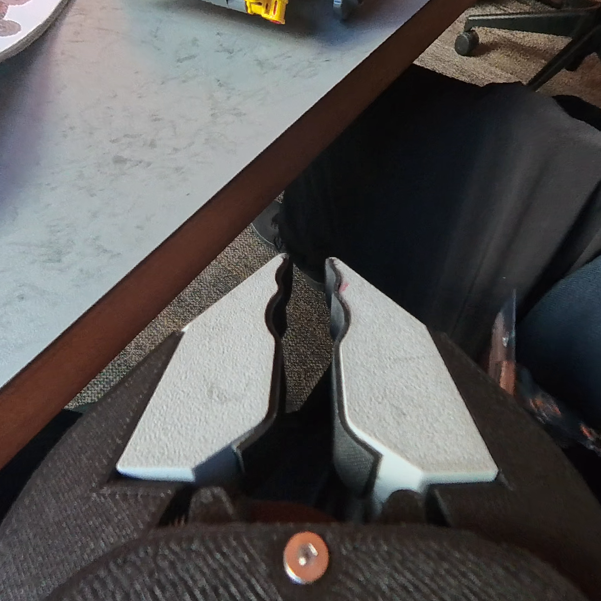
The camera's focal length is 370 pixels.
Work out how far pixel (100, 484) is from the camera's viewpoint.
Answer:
63 mm
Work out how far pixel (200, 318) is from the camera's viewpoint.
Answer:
100 mm
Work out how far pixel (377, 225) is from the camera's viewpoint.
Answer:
237 mm
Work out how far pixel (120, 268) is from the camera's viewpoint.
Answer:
121 mm
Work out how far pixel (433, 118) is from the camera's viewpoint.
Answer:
240 mm
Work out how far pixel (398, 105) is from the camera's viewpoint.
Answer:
246 mm
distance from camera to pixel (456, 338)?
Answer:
197 mm
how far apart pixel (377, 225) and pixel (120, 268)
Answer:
162 mm
